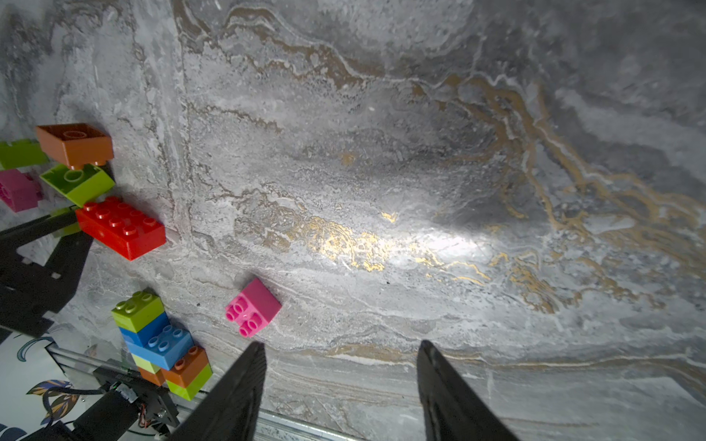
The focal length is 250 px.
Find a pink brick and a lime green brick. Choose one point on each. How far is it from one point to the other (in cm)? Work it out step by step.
Pink brick: at (253, 308), depth ~ 18.9 cm
Lime green brick: at (136, 311), depth ~ 25.4 cm
Offset in the image plane ~ 14.7 cm
Depth offset = 25.4 - 18.9 = 6.5 cm
Straight-line distance = sqrt(offset in the image plane**2 + depth offset**2) = sqrt(14.7**2 + 6.5**2) = 16.1 cm
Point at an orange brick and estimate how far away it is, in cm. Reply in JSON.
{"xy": [187, 368], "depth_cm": 26.1}
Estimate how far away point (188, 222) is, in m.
0.21
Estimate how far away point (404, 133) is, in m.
0.12
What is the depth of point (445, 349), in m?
0.16
